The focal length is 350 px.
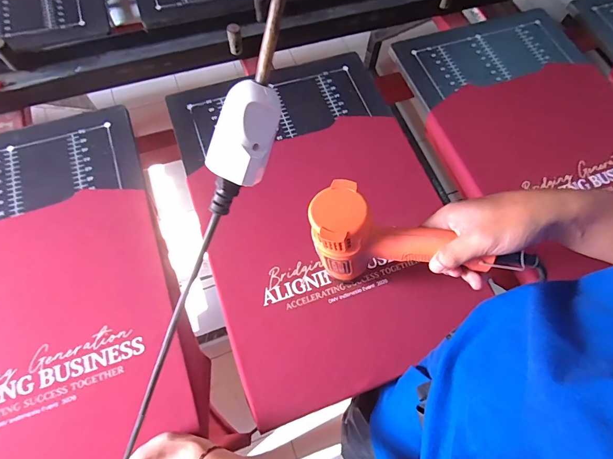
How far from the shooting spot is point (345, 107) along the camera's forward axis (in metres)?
0.69

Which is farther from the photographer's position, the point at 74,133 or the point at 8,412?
the point at 74,133

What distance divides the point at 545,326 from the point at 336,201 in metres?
0.21

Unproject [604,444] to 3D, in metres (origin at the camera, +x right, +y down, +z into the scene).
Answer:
(0.158, 0.113, 0.185)

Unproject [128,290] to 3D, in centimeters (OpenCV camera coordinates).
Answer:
(-27.0, 9.2, 53.7)

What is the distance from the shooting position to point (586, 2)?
85.1cm

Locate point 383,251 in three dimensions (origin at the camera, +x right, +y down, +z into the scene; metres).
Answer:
(0.083, 0.023, 0.379)

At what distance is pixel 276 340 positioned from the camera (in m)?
0.51

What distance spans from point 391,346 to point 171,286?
1.138 feet

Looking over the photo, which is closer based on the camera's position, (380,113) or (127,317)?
(127,317)

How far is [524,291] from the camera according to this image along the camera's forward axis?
14.09 inches

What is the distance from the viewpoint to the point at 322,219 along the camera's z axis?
1.129 ft

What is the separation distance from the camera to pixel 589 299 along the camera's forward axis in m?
0.33

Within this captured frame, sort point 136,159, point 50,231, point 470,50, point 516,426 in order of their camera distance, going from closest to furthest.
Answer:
point 516,426
point 50,231
point 136,159
point 470,50

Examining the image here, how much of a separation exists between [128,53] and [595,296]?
0.85m

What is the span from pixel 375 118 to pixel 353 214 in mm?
401

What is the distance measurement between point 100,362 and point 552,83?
98.8 centimetres

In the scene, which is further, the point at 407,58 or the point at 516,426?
the point at 407,58

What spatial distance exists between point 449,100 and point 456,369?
21.71 inches

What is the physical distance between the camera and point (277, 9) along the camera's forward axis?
0.21m

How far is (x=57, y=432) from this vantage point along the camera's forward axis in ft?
1.51

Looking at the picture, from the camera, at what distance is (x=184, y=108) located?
65.9cm

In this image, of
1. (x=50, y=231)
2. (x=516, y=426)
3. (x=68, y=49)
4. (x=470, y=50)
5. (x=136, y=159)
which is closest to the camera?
(x=516, y=426)
